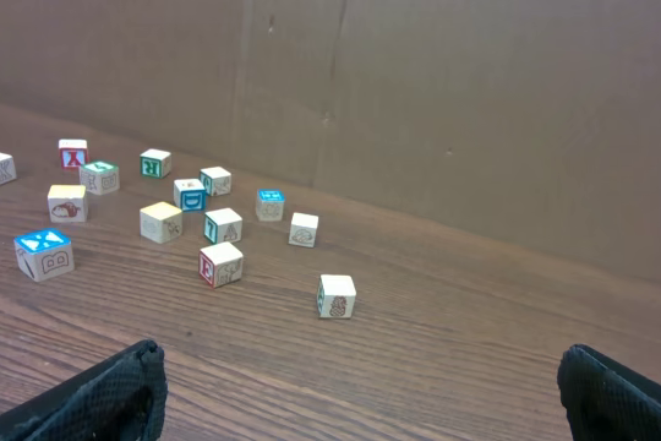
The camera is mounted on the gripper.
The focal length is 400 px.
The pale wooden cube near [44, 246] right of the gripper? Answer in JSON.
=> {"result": false}
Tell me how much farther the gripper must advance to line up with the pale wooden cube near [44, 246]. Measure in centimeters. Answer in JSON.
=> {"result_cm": 21.8}
